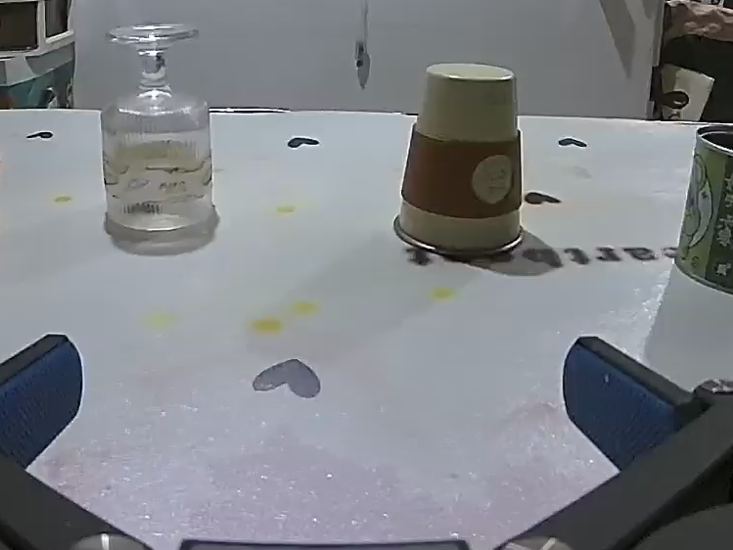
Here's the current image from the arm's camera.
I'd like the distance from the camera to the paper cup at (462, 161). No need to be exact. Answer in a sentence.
The z-distance from the camera to the paper cup at (462, 161) is 42 cm.
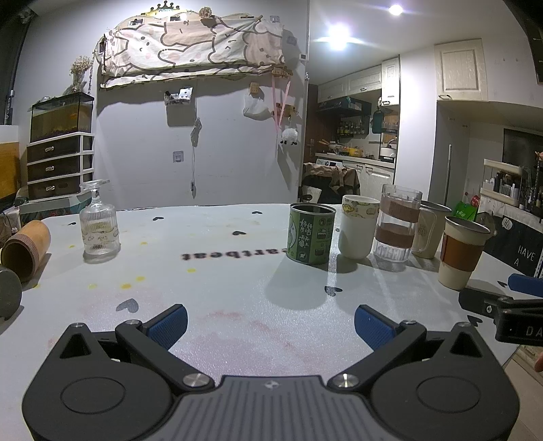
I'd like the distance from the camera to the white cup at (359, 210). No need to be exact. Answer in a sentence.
The z-distance from the camera to the white cup at (359, 210) is 37 cm.
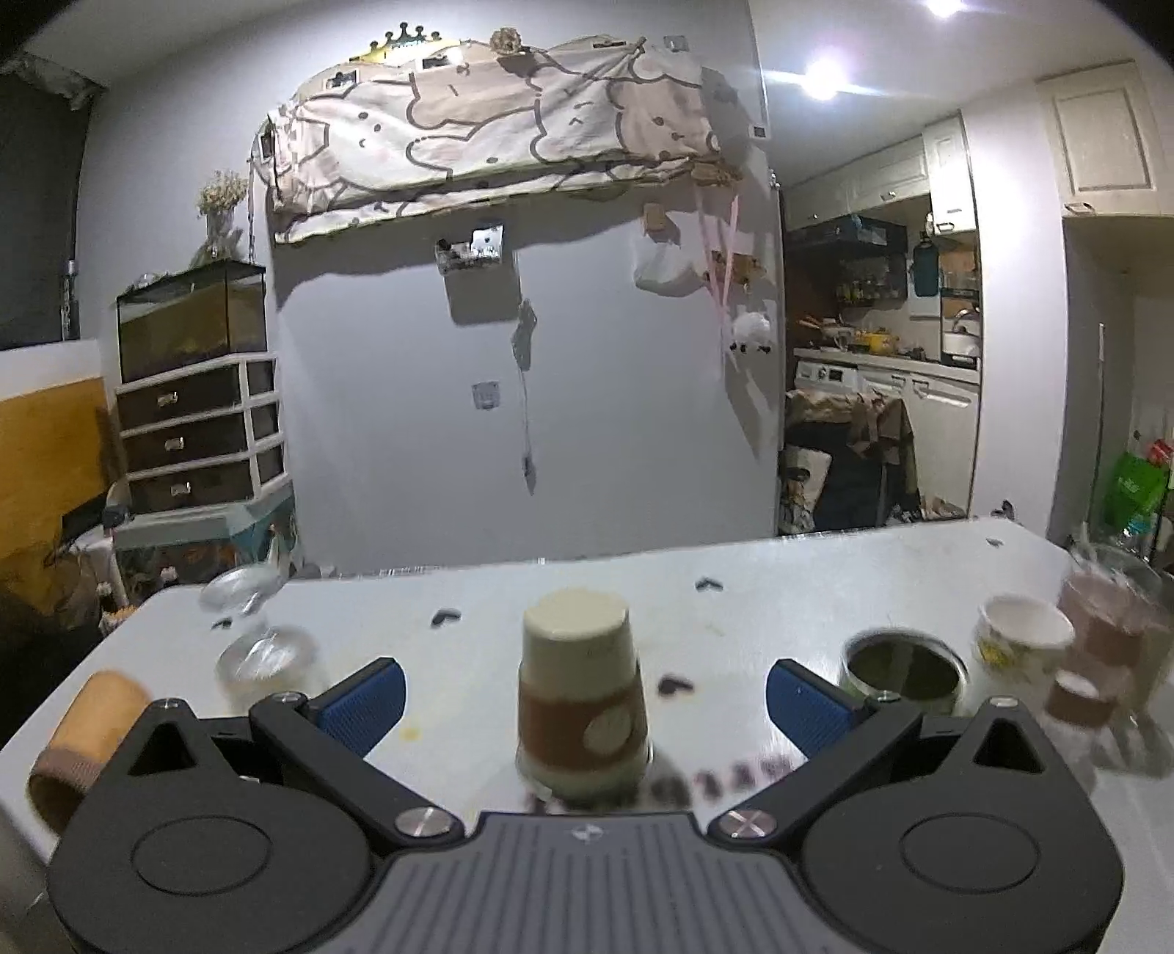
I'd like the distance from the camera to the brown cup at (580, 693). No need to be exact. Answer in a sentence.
The z-distance from the camera to the brown cup at (580, 693) is 27 cm.
